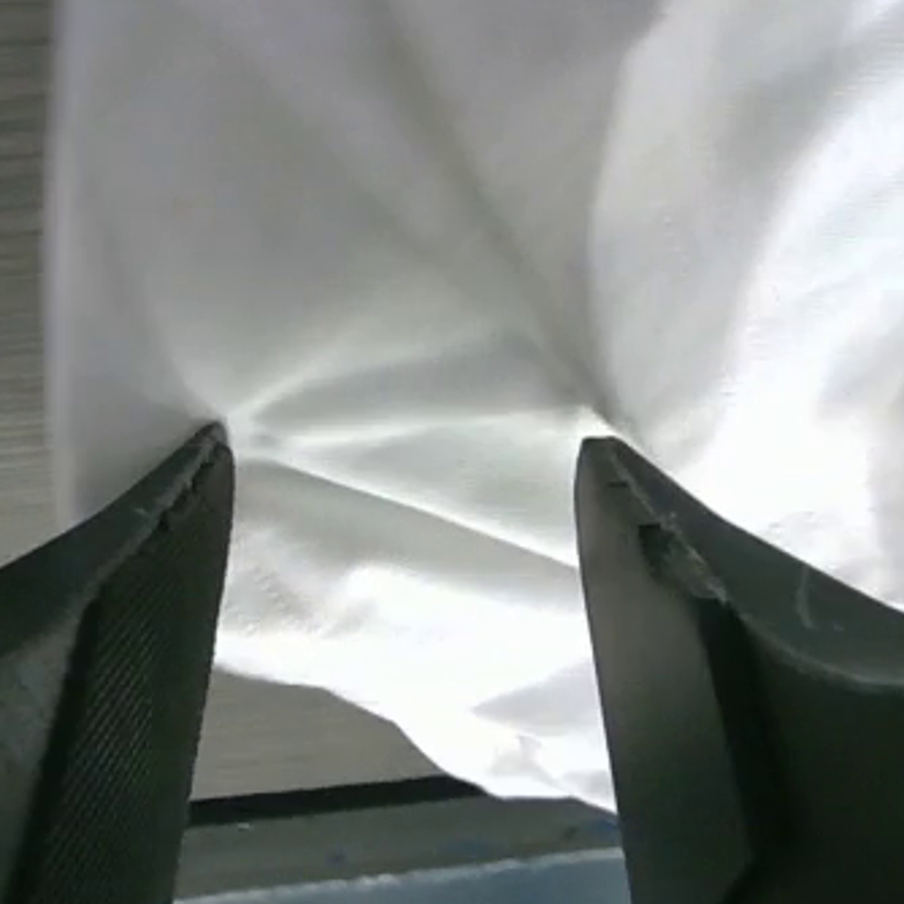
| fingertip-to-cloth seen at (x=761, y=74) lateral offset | 36 millimetres to the right |
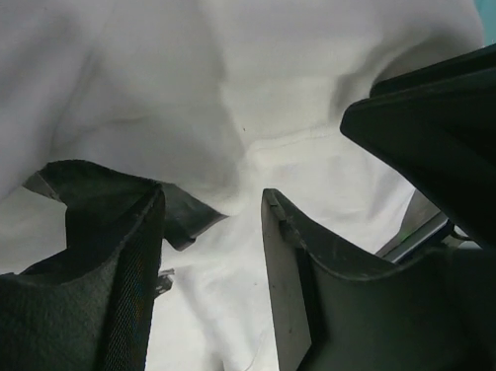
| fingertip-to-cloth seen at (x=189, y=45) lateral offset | 7 millimetres to the left |
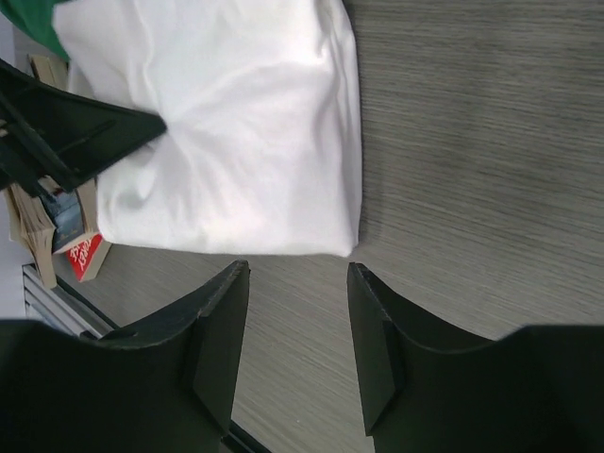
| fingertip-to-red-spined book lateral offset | 272 millimetres to the left |
